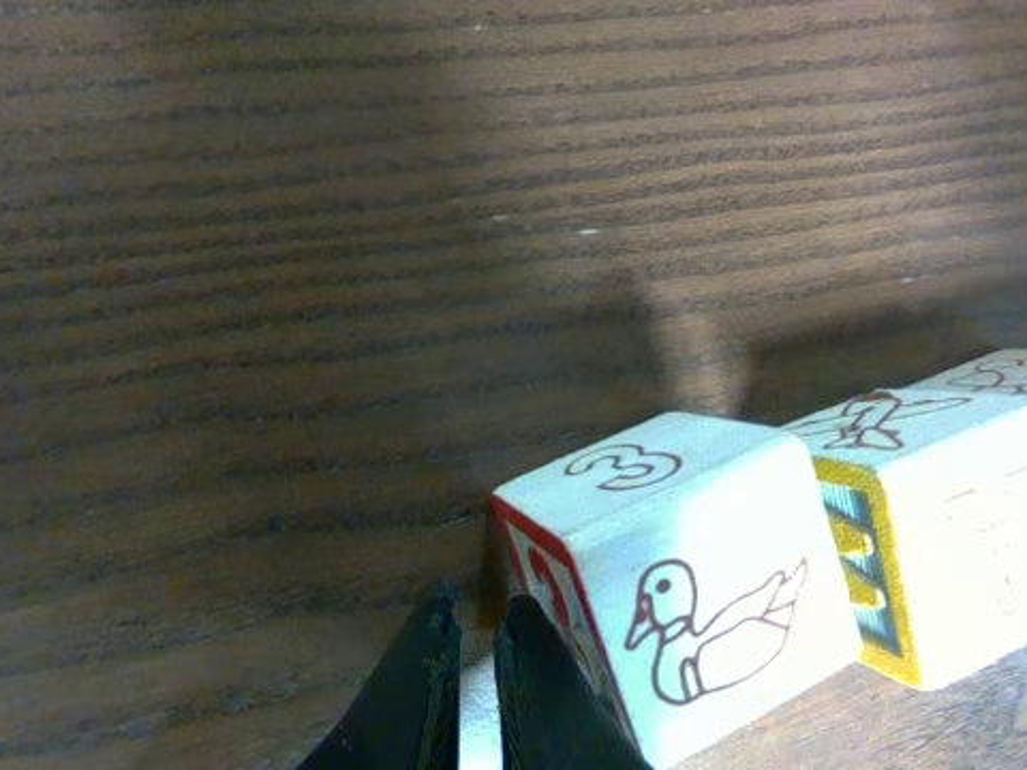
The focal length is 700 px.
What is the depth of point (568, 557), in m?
0.076
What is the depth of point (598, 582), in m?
0.074
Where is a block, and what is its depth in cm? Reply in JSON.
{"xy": [951, 473], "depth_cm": 8.4}
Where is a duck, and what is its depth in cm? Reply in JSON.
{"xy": [713, 653], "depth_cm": 7.8}
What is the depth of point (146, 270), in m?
0.086
